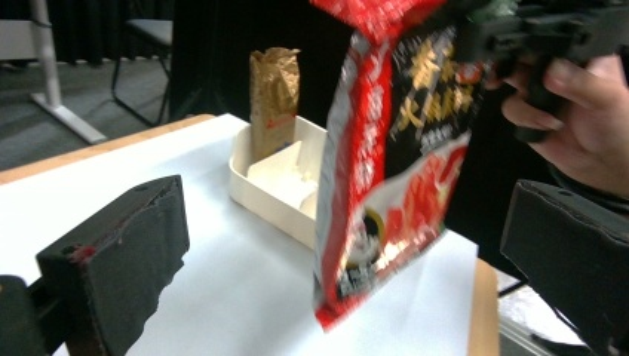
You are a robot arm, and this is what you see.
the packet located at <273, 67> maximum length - 131 millimeters.
